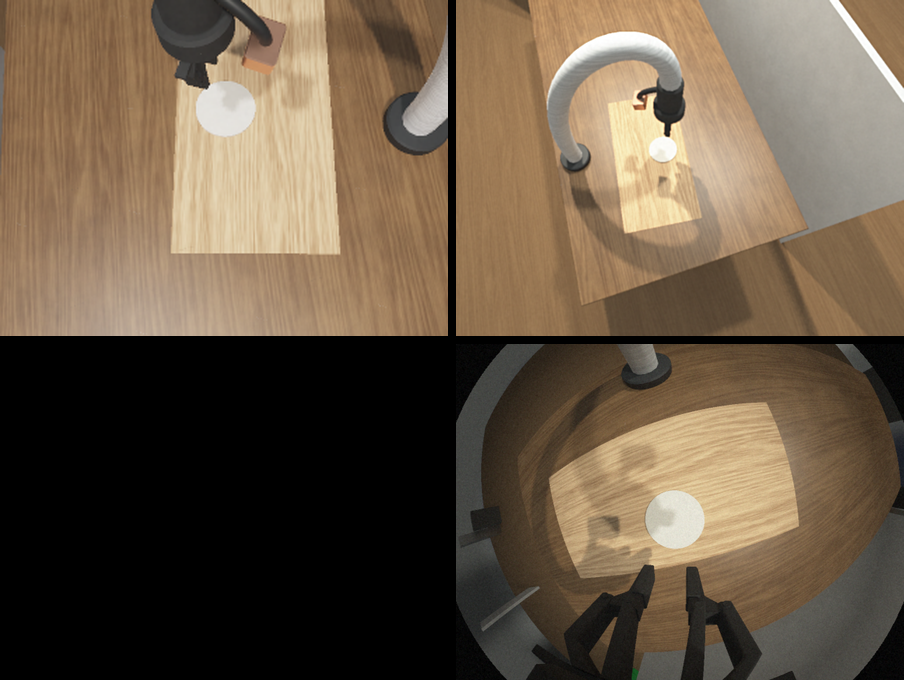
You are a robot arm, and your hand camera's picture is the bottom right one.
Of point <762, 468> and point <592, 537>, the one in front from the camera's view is point <762, 468>.
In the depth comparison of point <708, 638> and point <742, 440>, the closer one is point <742, 440>.
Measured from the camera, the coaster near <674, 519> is 21.5 cm away.
